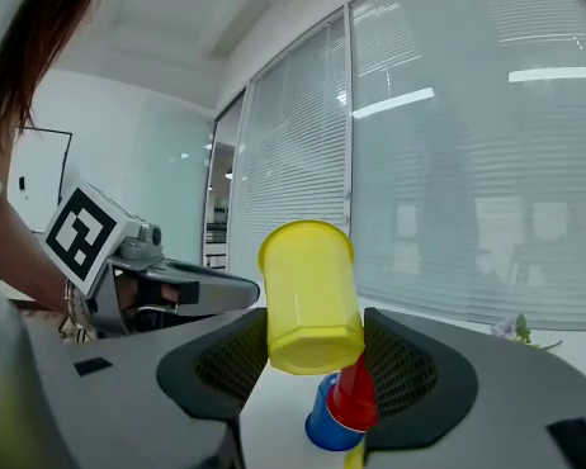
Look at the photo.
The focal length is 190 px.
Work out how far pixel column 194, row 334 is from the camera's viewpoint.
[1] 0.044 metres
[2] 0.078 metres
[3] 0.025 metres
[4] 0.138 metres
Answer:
2
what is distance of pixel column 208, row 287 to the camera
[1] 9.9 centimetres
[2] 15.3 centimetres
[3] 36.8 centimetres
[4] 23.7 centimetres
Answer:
2
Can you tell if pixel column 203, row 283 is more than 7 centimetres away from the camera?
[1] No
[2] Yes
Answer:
2
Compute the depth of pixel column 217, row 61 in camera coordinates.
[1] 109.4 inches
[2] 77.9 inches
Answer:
2
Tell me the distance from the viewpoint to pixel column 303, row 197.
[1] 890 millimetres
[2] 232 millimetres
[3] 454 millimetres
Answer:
1
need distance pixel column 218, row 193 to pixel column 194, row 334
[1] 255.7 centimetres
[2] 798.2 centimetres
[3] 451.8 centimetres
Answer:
1
